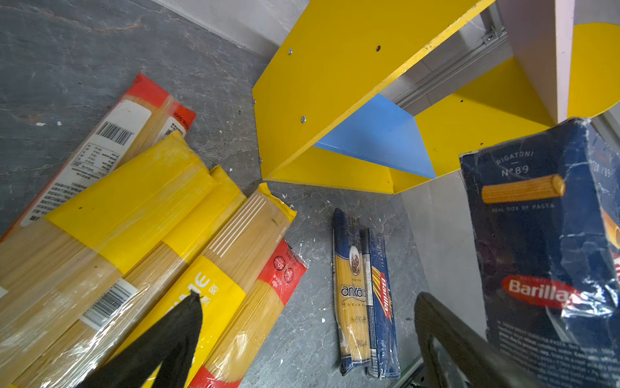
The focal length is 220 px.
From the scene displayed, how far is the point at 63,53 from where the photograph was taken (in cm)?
27.7

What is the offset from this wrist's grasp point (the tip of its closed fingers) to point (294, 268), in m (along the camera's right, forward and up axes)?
(-0.025, 0.266, -0.080)

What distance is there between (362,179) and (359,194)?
0.04m

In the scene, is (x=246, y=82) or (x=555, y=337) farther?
(x=246, y=82)

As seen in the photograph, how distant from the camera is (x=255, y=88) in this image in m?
0.46

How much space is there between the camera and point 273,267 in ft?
1.09

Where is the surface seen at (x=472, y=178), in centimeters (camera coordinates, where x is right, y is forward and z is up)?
(13.6, 18.1, 0.4)

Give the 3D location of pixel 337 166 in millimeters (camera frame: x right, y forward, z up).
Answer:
(72, 565, 43)

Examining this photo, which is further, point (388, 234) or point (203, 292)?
point (388, 234)

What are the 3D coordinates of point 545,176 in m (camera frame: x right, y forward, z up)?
(0.155, 0.143, 0.004)

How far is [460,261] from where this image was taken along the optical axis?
2.241 feet

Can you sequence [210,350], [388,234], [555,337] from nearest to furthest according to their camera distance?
1. [555,337]
2. [210,350]
3. [388,234]

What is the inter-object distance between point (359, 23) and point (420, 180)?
0.53 m

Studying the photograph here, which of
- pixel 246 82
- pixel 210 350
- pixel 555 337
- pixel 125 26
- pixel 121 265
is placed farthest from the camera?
pixel 246 82

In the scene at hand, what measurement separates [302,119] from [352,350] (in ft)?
1.22

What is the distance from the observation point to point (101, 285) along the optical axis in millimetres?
196

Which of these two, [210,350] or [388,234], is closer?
[210,350]

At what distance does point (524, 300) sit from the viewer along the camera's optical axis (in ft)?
0.48

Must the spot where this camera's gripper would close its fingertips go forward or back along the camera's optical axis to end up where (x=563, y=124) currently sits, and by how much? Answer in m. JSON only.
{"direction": "forward", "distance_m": 0.048}

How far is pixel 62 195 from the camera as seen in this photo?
0.700 feet

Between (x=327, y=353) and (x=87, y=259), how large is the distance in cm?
36.4

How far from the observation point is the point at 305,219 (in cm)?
44.9

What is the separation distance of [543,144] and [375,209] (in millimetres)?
497

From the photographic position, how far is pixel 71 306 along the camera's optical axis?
0.588 feet

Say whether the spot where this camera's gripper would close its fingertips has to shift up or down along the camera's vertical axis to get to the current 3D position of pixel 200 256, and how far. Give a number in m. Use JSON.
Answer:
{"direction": "down", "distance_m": 0.033}

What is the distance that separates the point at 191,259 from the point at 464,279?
2.520 feet

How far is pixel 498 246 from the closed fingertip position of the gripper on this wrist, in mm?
157
